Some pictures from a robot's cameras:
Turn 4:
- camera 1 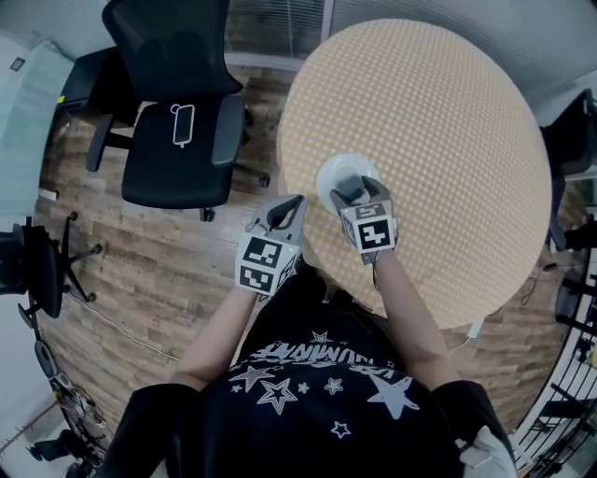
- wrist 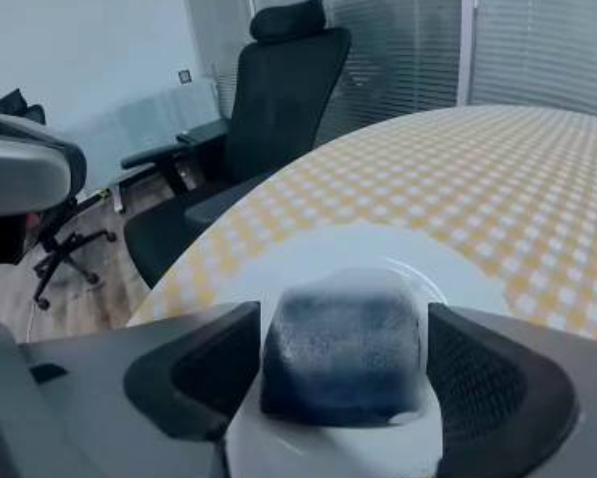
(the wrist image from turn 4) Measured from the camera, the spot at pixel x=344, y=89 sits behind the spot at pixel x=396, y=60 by 237 mm.
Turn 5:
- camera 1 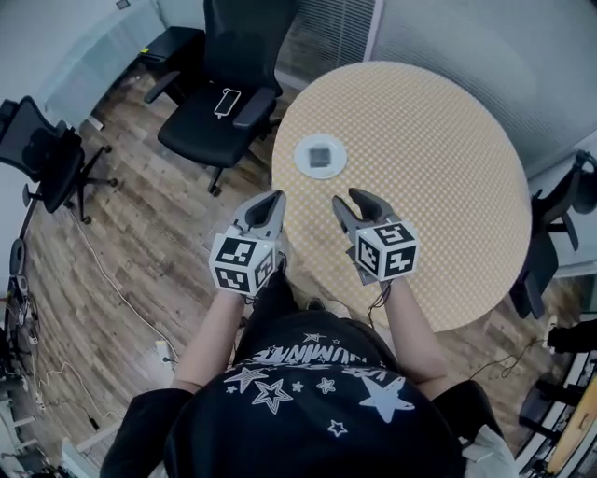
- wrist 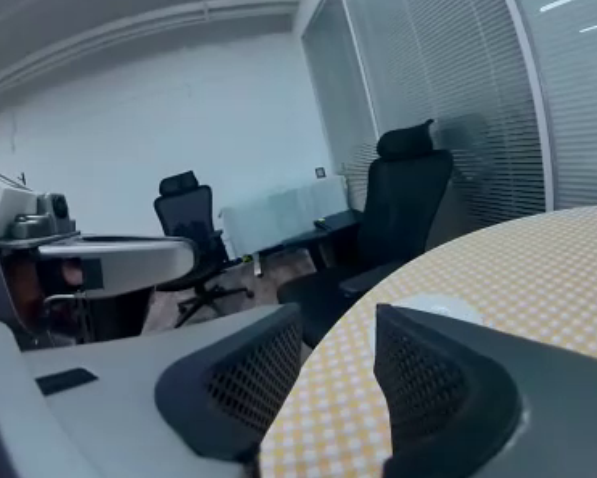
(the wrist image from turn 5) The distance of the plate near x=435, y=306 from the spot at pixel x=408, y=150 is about 835 mm.
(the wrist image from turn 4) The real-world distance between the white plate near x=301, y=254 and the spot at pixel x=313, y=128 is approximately 582 mm.
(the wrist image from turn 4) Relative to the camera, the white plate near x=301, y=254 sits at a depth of 160 mm.
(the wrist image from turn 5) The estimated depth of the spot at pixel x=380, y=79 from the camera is 1233 mm.
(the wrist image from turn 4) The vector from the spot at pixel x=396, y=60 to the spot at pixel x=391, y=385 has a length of 907 mm.
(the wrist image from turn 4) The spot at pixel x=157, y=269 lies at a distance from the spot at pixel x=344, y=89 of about 929 mm.
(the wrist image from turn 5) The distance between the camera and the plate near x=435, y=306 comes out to 335 mm.
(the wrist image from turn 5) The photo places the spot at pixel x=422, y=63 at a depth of 884 mm.
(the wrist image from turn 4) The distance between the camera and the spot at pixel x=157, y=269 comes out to 603 mm.
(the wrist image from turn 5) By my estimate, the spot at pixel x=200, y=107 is 2288 mm from the camera.
